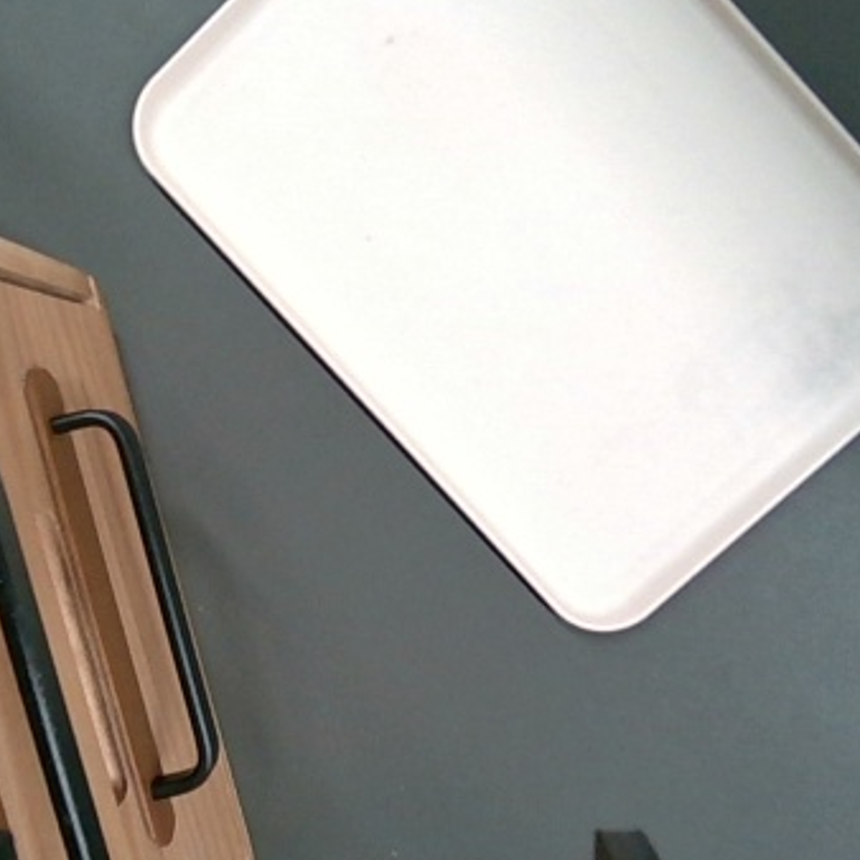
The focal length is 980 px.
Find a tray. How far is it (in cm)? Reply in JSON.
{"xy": [482, 136], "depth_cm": 50.3}
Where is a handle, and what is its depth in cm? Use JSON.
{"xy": [204, 728], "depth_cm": 41.1}
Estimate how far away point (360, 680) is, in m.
0.541
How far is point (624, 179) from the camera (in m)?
0.500
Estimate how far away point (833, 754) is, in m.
0.527
